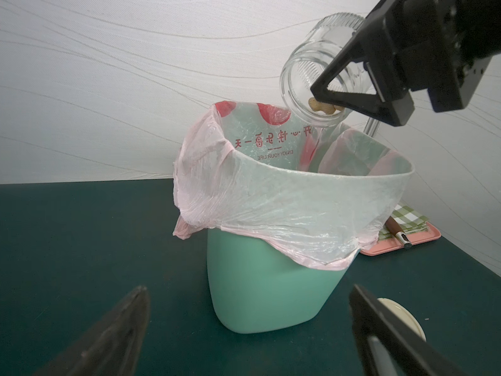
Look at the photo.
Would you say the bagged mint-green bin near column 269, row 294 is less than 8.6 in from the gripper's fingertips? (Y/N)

Y.

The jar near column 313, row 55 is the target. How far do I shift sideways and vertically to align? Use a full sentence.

Aiming the tool tip at the jar near column 313, row 55 without moving forward requires 2.0 in to the right and 3.8 in up.

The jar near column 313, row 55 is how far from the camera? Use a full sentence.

The jar near column 313, row 55 lies at roughly 6.5 in from the camera.

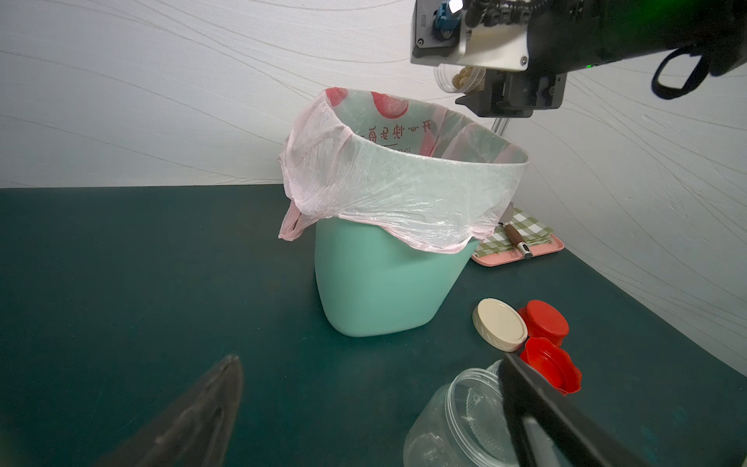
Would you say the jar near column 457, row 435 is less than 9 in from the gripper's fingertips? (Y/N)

Y.

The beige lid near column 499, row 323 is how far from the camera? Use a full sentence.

The beige lid near column 499, row 323 lies at roughly 16.1 in from the camera.

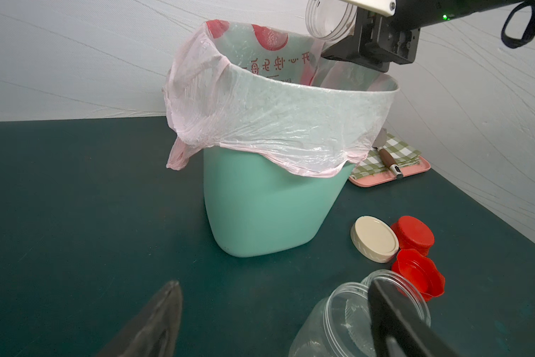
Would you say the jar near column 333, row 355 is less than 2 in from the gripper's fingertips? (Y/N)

N.

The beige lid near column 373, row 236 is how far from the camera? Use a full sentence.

The beige lid near column 373, row 236 lies at roughly 16.4 in from the camera.

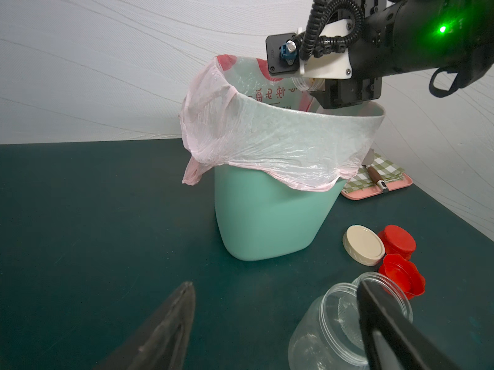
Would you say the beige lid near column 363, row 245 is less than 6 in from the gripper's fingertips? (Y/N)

N.

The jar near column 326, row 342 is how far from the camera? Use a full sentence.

The jar near column 326, row 342 lies at roughly 7.7 in from the camera.

